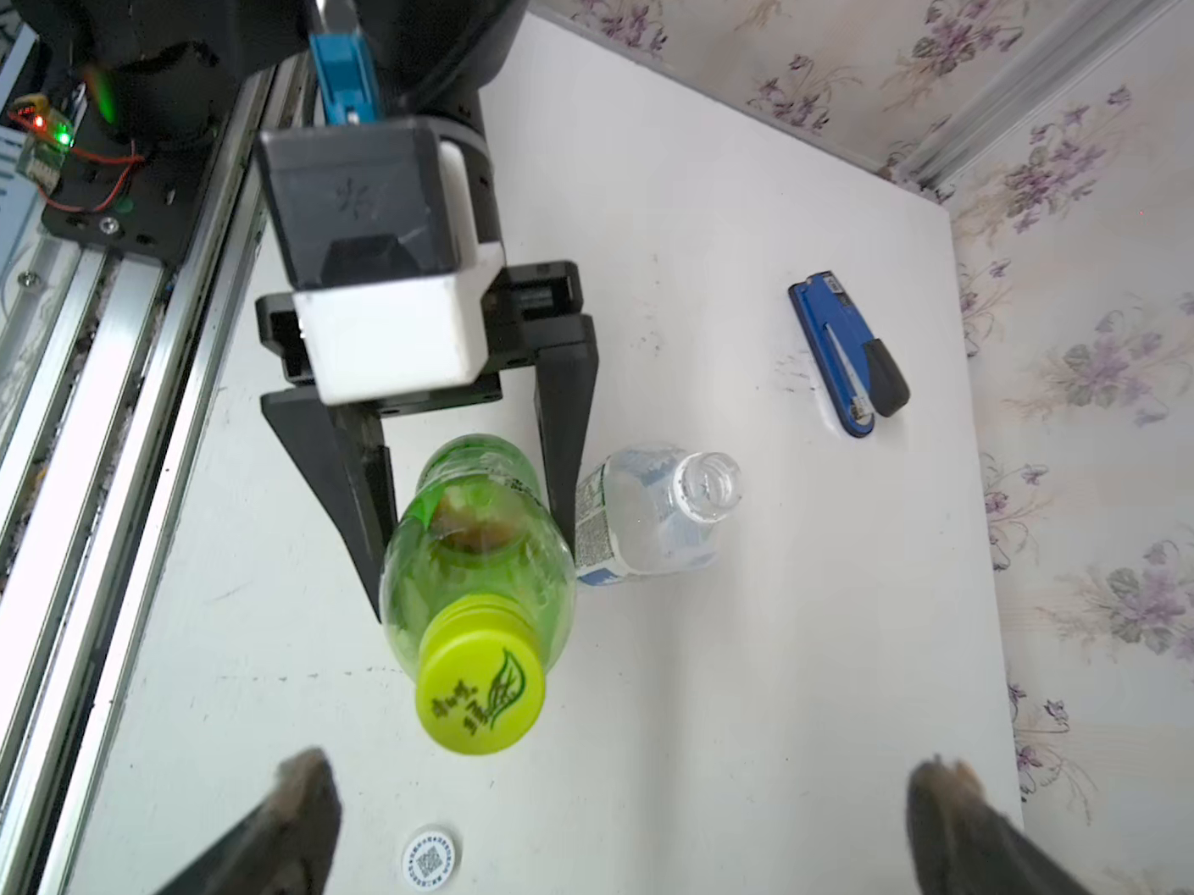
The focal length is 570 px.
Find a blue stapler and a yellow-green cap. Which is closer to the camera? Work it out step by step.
Blue stapler: pixel (863, 378), depth ≈ 53.1 cm
Yellow-green cap: pixel (479, 693), depth ≈ 12.7 cm
Comparison: 12.7 < 53.1
Closer: yellow-green cap
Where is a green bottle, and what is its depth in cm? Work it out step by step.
Position in the image: (479, 587)
Endpoints: (385, 630), (571, 558)
Size in pixels = √((571 - 385)² + (630 - 558)²) = 199 px
Physical size ≈ 5.6 cm
Distance from the camera = focal length · physical size / size in pixels = 570 · 5.6 / 199 = 16.0 cm
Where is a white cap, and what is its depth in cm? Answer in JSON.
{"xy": [428, 855], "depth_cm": 33.7}
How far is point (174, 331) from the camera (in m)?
0.356
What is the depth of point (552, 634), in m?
0.159
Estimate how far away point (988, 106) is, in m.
0.675
